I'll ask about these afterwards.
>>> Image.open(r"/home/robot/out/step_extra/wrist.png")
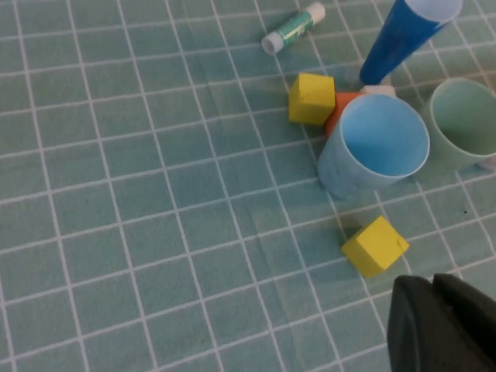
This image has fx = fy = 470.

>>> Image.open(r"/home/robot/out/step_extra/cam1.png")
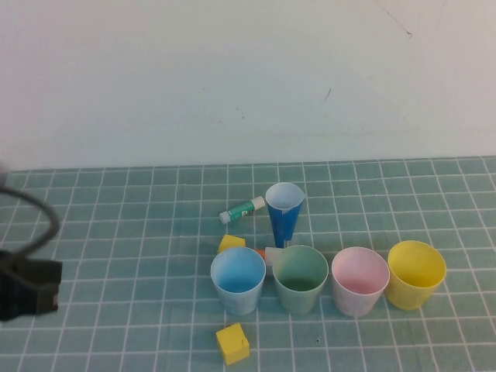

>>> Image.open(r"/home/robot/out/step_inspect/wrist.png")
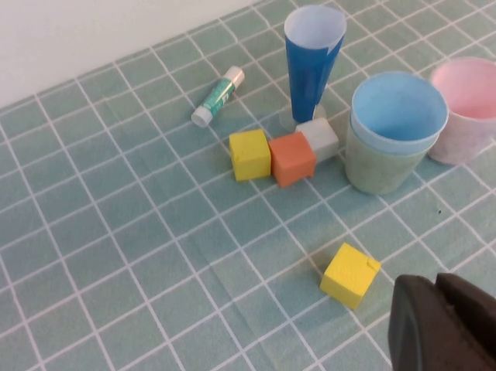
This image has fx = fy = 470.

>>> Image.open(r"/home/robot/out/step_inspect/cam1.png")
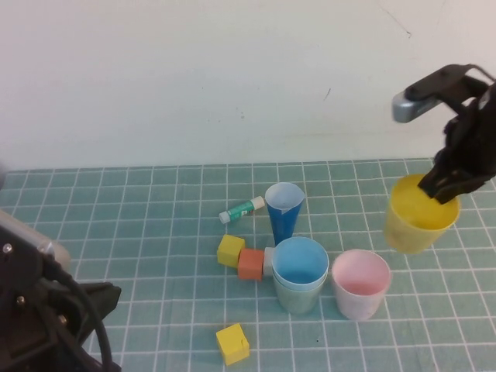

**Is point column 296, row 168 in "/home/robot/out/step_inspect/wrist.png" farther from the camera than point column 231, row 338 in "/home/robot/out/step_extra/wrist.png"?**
yes

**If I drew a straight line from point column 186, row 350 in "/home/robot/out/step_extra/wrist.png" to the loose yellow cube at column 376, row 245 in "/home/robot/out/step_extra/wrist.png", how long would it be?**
17.6 centimeters

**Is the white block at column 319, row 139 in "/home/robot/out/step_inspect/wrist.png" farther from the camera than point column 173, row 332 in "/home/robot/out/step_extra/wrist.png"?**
yes

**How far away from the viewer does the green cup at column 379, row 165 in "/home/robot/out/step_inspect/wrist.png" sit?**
40.6 centimeters

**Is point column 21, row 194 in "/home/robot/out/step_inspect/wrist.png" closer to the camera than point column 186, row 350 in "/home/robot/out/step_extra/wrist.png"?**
no

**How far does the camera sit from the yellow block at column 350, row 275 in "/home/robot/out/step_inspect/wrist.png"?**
38.2 centimeters

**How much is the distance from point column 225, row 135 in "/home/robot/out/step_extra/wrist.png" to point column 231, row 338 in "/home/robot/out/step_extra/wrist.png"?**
18.4 centimeters

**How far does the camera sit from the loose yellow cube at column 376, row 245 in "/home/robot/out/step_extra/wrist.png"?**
39.5 centimeters

